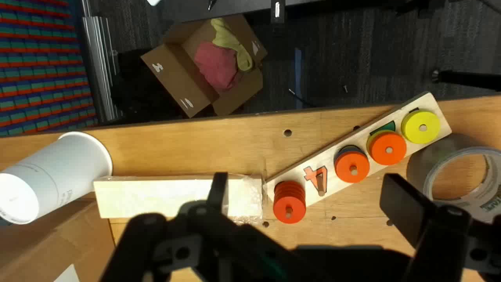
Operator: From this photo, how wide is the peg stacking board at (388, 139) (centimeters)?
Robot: Roughly 4.9 cm.
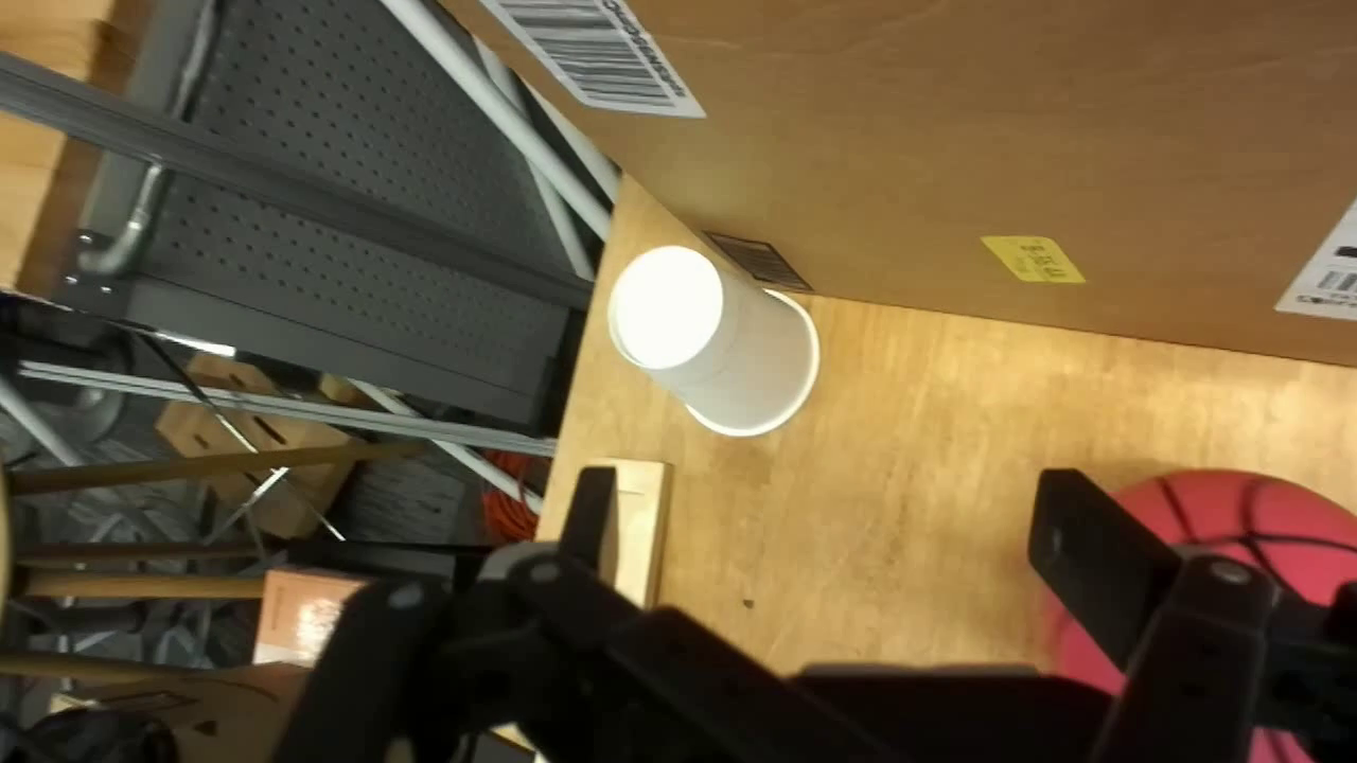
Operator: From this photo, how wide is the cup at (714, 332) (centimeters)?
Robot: Roughly 6.7 cm.
